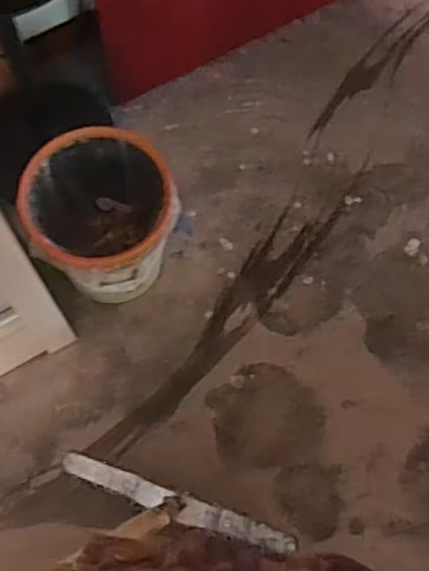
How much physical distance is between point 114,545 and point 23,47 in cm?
132.9

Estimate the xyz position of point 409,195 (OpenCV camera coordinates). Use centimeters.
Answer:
(42.7, -19.8, 150.2)

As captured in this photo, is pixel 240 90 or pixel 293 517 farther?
pixel 240 90

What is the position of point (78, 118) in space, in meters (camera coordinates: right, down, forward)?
(-0.315, -0.388, 1.565)

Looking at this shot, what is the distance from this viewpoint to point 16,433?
1.279 meters

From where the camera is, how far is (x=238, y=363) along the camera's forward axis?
4.383ft

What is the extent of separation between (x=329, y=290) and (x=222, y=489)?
45.1 centimetres

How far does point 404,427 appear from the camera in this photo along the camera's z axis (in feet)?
4.334

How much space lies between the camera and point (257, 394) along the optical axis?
1324 millimetres

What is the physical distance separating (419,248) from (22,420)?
88.5 cm

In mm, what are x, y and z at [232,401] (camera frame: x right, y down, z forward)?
(34, 224, 1316)

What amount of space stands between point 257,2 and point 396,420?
3.129 ft

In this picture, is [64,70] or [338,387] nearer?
[338,387]

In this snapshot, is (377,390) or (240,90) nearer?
(377,390)

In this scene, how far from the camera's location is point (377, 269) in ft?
4.675

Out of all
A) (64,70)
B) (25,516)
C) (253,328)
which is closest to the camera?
(25,516)

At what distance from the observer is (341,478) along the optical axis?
1.288m

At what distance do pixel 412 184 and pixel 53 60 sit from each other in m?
0.834

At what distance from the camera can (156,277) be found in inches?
55.95

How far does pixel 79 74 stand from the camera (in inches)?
59.68

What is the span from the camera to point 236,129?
154.9 cm

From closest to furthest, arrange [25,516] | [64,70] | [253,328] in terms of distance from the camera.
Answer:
[25,516] → [253,328] → [64,70]

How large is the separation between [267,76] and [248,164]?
212mm
